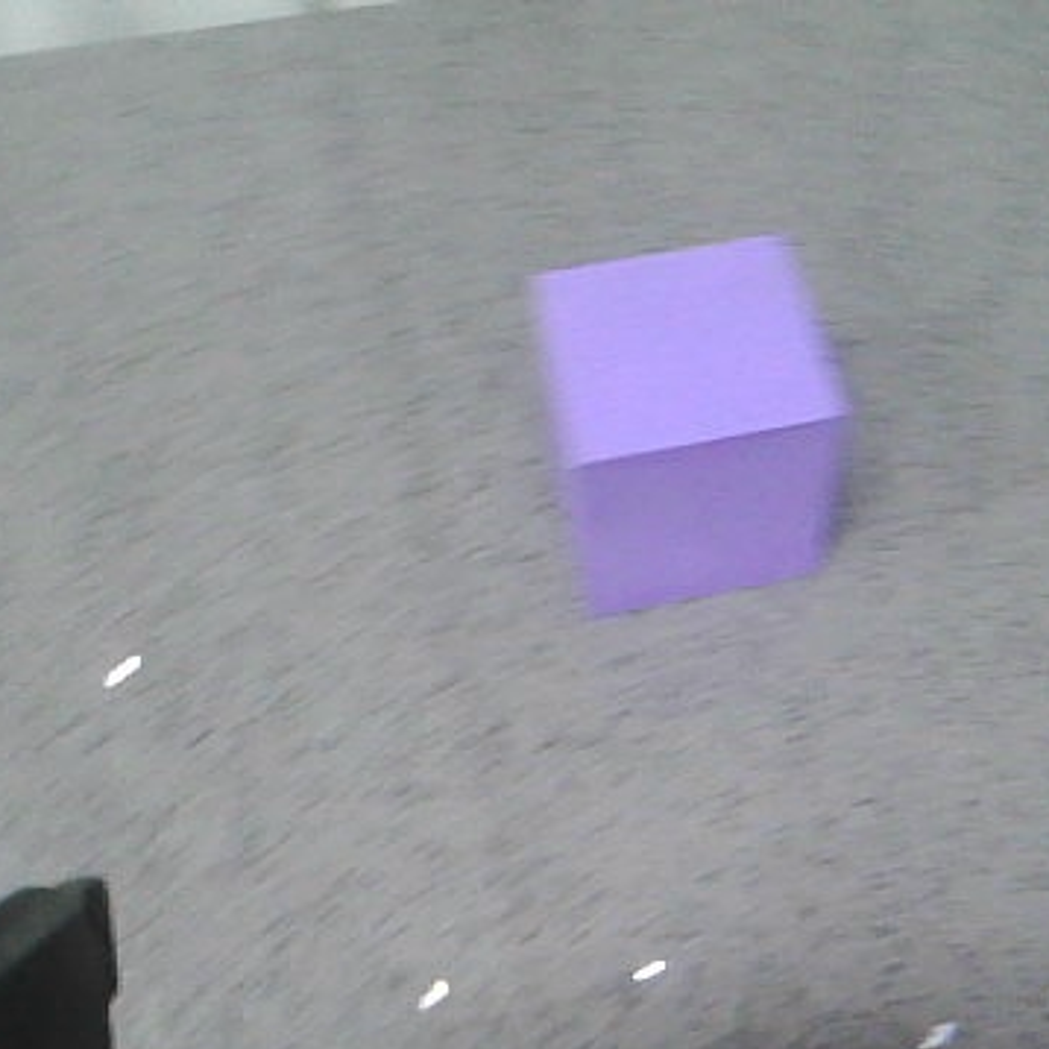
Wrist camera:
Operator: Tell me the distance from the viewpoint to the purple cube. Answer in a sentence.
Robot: The camera sees the purple cube at a depth of 0.321m.
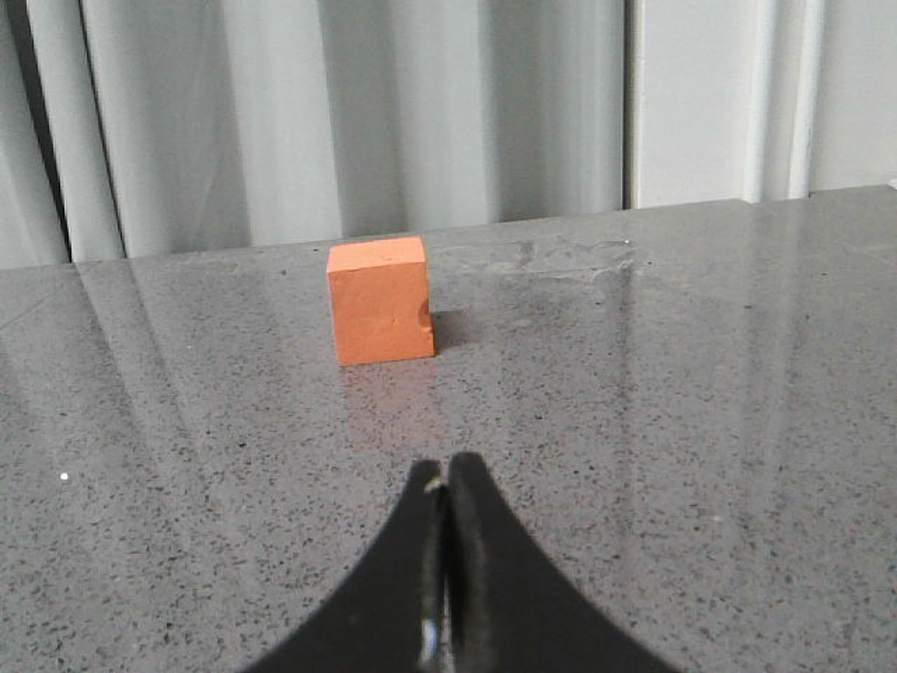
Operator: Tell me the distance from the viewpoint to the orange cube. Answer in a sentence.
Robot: The camera sees the orange cube at a depth of 0.392m.
